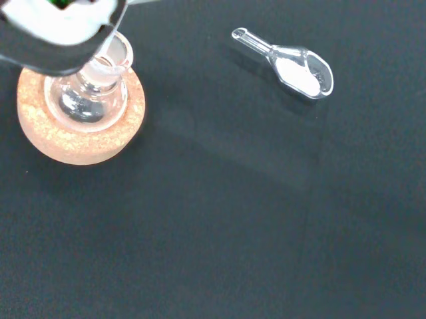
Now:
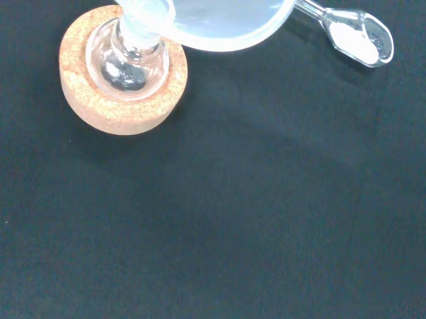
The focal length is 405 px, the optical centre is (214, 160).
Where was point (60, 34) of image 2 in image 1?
[19, 69]
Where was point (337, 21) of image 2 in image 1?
[282, 57]
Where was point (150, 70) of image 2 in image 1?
[109, 103]
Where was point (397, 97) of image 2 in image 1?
[338, 126]
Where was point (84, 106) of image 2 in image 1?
[42, 138]
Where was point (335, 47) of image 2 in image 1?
[281, 81]
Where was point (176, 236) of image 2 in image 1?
[134, 264]
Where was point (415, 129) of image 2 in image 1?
[354, 155]
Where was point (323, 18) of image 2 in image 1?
[269, 54]
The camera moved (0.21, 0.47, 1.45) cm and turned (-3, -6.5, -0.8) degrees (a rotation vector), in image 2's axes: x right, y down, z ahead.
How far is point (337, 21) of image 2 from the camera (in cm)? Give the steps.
Same point in image 1: (282, 57)
Lens distortion: small
Without the rotation = (282, 57) rotated by (3, 6.5, 0.8) degrees = (333, 32)
Disparity in y = 32 − 21 = 11 px
Pixels from centre = 32 − 160 = -128 px
Depth = (focal length × move down − pixels from centre × move ahead) ÷ disparity = (405 × 0.47 − (-128) × 1.45) ÷ 11 = (190.35 − (-185.6)) ÷ 11 = 375.95 ÷ 11 = 34.2 cm
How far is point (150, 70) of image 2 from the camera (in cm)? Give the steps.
Same point in image 1: (109, 103)
Lens distortion: small
Without the rotation = (109, 103) rotated by (3, 6.5, 0.8) degrees = (157, 82)
Disparity in y = 82 − 70 = 12 px
Pixels from centre = 82 − 160 = -78 px
Depth = (focal length × move down − pixels from centre × move ahead) ÷ disparity = (405 × 0.47 − (-78) × 1.45) ÷ 12 = (190.35 − (-113.1)) ÷ 12 = 303.45 ÷ 12 = 25.3 cm
